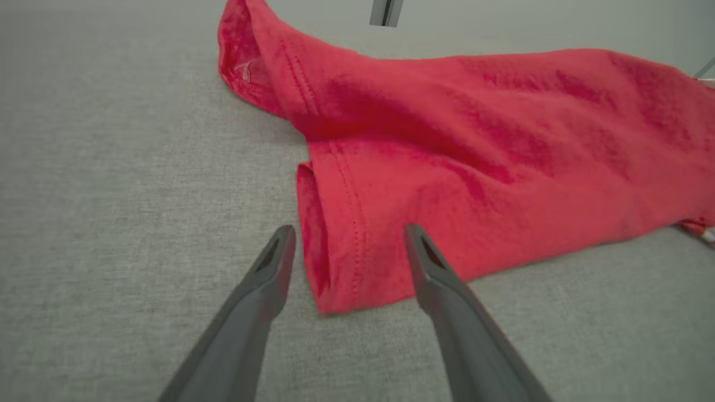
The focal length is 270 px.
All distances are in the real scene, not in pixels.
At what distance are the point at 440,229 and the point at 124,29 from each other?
0.316 m

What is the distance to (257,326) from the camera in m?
0.069

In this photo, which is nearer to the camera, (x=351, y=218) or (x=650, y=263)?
(x=351, y=218)

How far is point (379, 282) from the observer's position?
0.122 meters

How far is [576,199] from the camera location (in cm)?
16.6

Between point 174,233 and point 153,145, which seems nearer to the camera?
point 174,233

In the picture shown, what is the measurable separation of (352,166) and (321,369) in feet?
0.321

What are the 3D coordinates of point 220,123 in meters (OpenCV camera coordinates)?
(-0.084, -0.056, 0.167)

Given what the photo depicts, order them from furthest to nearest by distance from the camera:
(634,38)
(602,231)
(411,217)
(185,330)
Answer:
1. (634,38)
2. (602,231)
3. (411,217)
4. (185,330)

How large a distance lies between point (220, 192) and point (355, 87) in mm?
88

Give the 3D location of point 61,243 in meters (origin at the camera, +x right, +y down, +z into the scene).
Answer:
(-0.127, 0.012, 0.112)

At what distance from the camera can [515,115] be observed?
0.588 ft

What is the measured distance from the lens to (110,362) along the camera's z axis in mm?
94

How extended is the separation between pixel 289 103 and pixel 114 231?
0.101 meters

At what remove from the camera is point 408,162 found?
160mm

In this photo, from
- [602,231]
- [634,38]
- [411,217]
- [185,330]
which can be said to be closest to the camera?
[185,330]

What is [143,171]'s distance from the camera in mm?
138

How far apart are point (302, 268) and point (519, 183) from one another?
5.30 inches

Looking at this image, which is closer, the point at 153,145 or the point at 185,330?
the point at 185,330

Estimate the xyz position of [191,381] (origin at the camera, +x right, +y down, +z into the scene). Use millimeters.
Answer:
(-32, 33, 52)

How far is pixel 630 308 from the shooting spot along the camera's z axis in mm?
145

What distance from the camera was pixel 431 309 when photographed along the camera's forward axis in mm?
80

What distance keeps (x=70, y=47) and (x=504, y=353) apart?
338mm
